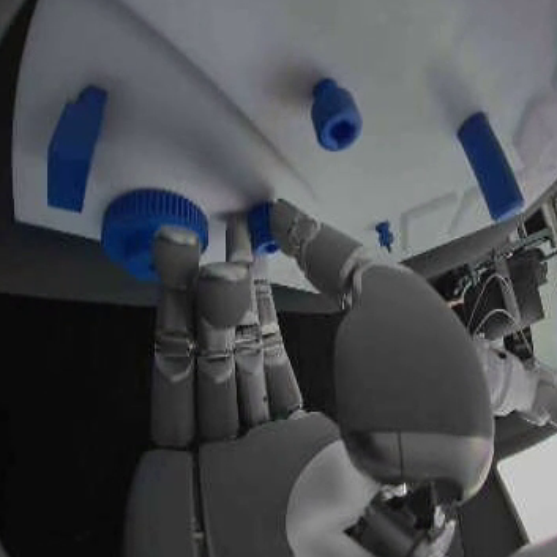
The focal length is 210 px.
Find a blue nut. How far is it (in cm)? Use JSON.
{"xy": [336, 114], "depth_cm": 4.5}
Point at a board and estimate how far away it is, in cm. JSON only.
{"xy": [250, 57], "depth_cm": 3.9}
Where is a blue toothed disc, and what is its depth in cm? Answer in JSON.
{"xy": [139, 228], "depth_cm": 8.1}
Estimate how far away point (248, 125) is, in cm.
7.1
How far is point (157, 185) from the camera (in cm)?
8.0
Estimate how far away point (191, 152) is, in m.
0.072
